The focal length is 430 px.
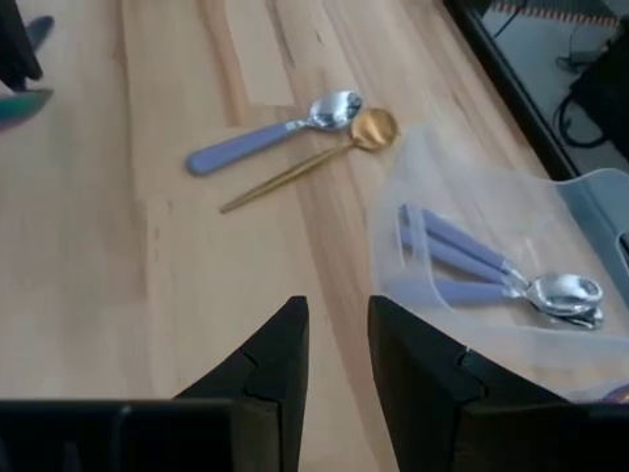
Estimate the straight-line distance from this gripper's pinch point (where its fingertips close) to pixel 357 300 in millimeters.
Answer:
177

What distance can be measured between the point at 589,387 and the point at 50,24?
0.489 m

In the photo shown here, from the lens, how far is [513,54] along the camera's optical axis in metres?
2.240

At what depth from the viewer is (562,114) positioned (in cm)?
204.9

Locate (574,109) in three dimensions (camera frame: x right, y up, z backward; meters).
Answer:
(1.278, 0.621, -2.104)

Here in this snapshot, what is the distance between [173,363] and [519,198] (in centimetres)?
33.1

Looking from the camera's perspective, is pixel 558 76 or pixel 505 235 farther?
pixel 558 76

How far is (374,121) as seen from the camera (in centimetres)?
36.1

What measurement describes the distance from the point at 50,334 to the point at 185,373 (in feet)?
0.236

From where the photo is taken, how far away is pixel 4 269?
8.82 inches

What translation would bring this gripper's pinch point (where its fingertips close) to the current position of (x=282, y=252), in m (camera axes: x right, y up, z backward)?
(-0.030, 0.008, -0.176)

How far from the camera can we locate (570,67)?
236.8cm

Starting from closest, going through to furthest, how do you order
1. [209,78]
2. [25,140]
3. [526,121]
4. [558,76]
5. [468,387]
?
[468,387]
[25,140]
[209,78]
[526,121]
[558,76]

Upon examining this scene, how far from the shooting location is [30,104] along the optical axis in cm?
28.2

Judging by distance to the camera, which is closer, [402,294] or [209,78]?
[402,294]

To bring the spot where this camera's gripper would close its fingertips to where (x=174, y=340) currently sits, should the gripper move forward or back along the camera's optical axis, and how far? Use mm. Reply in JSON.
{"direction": "forward", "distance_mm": 124}

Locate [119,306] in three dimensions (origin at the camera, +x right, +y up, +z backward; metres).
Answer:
(-0.109, -0.039, -0.234)

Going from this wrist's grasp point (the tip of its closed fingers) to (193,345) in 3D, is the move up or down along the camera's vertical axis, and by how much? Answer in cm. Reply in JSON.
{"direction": "down", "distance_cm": 4.2}

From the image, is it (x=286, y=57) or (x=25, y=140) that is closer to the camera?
(x=25, y=140)

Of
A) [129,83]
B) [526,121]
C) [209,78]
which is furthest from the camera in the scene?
[526,121]

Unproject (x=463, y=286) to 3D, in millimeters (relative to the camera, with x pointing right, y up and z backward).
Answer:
(107, -36, -308)

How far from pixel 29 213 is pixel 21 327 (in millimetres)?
70

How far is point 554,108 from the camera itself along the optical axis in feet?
6.809

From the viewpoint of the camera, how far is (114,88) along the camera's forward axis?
311 millimetres

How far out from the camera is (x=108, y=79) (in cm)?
31.4

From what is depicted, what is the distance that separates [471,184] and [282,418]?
364 millimetres

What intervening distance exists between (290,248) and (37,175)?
0.542 ft
